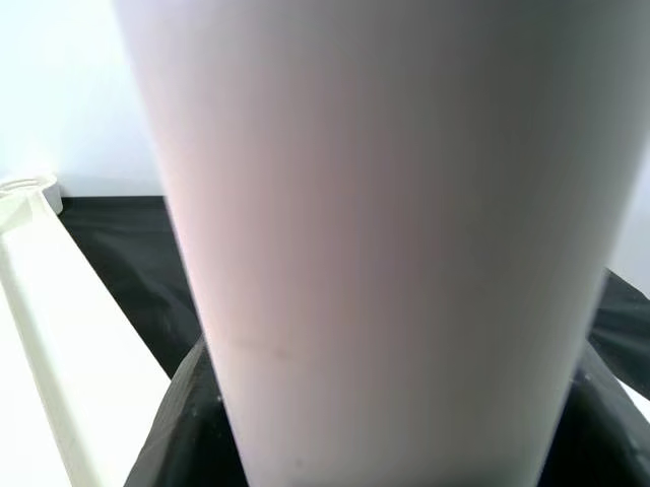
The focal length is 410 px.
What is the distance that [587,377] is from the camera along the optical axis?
64 millimetres

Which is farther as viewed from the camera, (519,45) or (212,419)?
(212,419)

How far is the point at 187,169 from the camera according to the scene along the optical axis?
0.053 m

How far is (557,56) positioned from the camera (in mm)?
41

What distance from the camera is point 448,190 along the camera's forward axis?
46mm

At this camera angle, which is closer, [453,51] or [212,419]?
[453,51]

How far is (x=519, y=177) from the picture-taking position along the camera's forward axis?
0.149 feet

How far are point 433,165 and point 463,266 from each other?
0.013 metres

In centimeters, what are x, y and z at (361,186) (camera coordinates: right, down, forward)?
(0.4, -0.6, 4.6)

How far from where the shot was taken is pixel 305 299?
0.052 m

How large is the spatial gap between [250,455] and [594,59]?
0.223 ft

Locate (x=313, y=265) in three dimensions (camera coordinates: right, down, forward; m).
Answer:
(-0.002, 0.003, 0.050)

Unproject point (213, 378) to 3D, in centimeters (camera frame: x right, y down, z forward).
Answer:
(-1.8, 2.3, 6.5)

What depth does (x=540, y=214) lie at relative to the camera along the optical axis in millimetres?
47

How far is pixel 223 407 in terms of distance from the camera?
6.3 centimetres

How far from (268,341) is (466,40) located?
4.3 centimetres

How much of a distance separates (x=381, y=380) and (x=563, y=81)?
0.042m

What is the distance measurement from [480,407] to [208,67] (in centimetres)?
5.7

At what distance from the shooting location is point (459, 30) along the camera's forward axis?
4.0 cm
